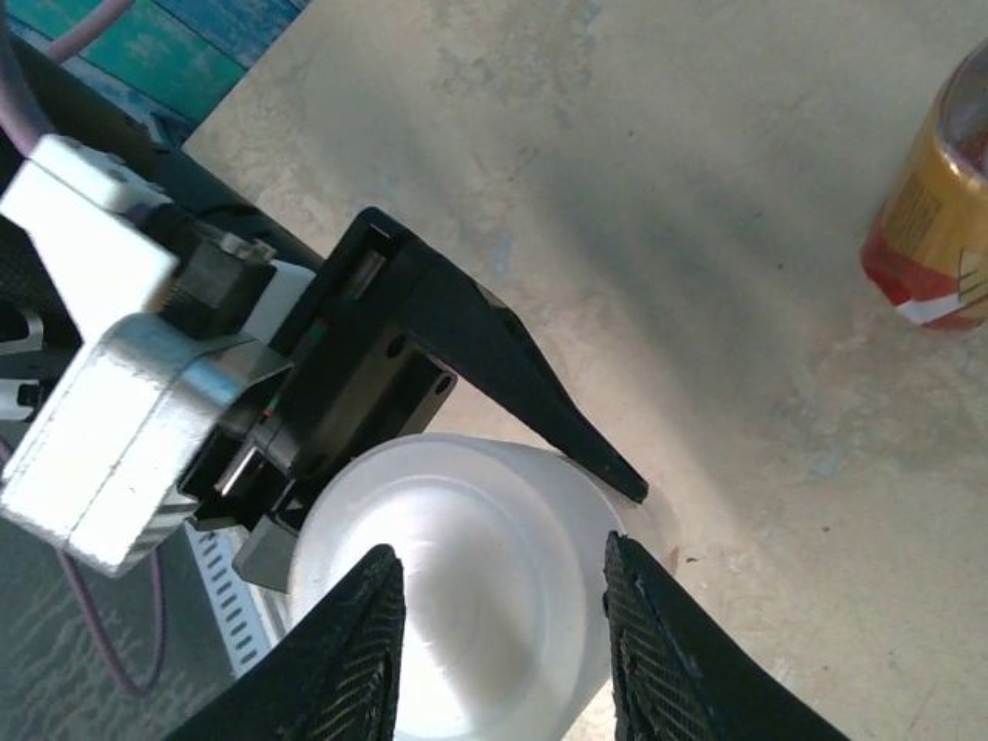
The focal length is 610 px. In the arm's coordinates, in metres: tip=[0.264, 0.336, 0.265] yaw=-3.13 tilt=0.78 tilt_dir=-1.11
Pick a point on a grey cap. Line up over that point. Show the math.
Grey cap: at (463, 564)
Spot straight below the gripper: (506, 572)
Gap right in the picture ≈ -0.007 m
Gap up in the picture ≈ 0.001 m
Picture right, in the arm's axes = (cos(yaw), sin(yaw)) = (cos(-3.13), sin(-3.13)) = (-1.000, -0.012)
Picture up, in the arm's axes = (-sin(yaw), cos(yaw)) = (0.012, -1.000)
Move = gap right * picture right + gap up * picture up = -0.007 * (-1.000, -0.012) + 0.001 * (0.012, -1.000) = (0.007, -0.001) m
New position = tip + move = (0.264, 0.336) + (0.007, -0.001) = (0.271, 0.335) m
Length of the move = sqrt(0.007^2 + (-0.001)^2) = 0.007 m
Lined up before moving (within 0.02 m)? 0.007 < 0.02, so yes
